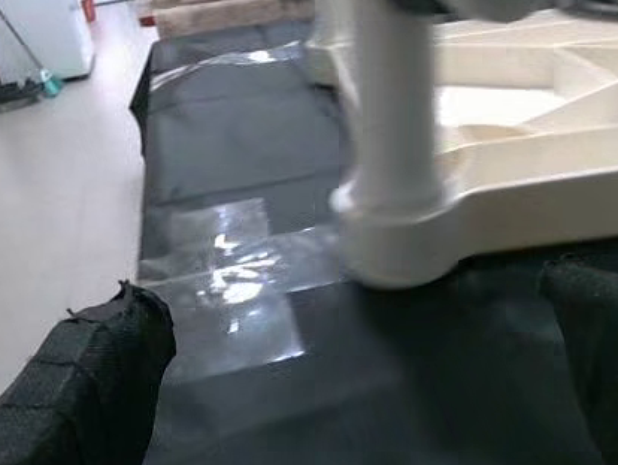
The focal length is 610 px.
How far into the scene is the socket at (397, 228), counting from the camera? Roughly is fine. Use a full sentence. The distance between the lens and the socket at (397, 228) is 253 millimeters.
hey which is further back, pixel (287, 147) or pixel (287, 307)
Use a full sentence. Out of pixel (287, 147) and pixel (287, 307), the one further from the camera is pixel (287, 147).
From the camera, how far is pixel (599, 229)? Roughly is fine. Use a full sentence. Seen from the camera, pixel (599, 229) lies at a depth of 279 millimeters.
